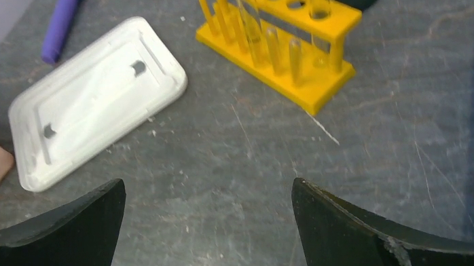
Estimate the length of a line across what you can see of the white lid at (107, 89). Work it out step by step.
True size: about 29.5 cm
Edge pixels: (16, 155), (166, 48)
Size in pixels = sqrt((166 - 16)^2 + (155 - 48)^2) = 184 px
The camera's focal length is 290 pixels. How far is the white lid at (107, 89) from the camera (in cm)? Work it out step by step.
Distance from the camera = focal length * true size / size in pixels = 290 * 29.5 / 184 = 46.5 cm
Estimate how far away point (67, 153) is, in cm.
44.7
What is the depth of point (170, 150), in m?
0.40
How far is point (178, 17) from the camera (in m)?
0.51
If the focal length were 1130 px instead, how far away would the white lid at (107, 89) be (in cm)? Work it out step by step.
Distance from the camera = focal length * true size / size in pixels = 1130 * 29.5 / 184 = 181.2 cm
